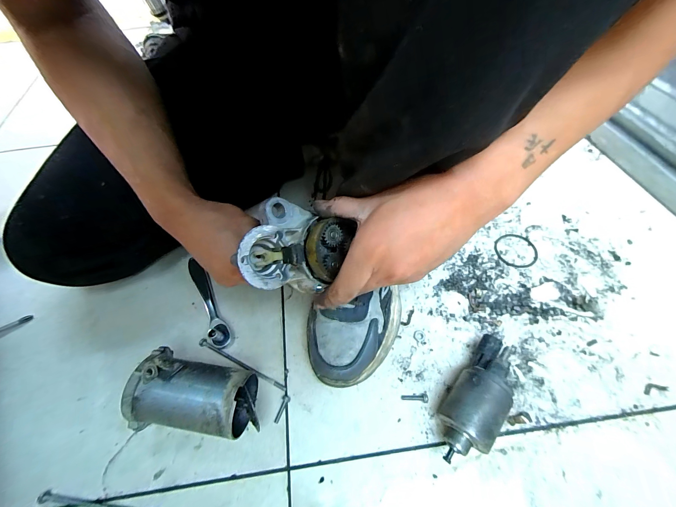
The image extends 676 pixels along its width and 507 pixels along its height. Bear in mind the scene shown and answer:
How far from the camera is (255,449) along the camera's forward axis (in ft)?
0.998

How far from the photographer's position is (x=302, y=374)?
346 millimetres

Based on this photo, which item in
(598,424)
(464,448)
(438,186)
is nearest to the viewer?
(438,186)

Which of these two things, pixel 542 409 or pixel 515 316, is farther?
pixel 515 316

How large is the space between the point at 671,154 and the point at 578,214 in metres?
0.154

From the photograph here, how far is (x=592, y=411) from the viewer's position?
1.023 ft

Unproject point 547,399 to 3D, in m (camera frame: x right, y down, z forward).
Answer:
(0.234, 0.164, 0.320)

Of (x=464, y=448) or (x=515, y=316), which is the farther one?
(x=515, y=316)

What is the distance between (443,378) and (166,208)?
35.0 cm

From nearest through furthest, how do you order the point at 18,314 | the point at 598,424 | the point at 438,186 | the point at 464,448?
the point at 438,186, the point at 464,448, the point at 598,424, the point at 18,314

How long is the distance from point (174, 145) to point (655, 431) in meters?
0.590

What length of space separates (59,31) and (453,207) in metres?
0.372

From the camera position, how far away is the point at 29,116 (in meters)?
0.754

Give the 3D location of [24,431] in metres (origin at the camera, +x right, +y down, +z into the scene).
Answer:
(-0.348, 0.198, 0.318)

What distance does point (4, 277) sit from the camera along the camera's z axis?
0.431 meters

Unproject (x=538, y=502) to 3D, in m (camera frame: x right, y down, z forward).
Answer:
(0.192, 0.240, 0.274)

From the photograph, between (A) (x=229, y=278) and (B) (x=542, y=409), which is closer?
(A) (x=229, y=278)

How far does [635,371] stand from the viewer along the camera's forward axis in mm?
331

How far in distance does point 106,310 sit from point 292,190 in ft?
1.077

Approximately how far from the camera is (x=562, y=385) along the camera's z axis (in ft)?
1.071

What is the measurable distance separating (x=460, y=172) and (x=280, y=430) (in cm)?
31.4

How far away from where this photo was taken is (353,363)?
1.029 ft

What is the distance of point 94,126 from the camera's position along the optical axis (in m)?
0.271
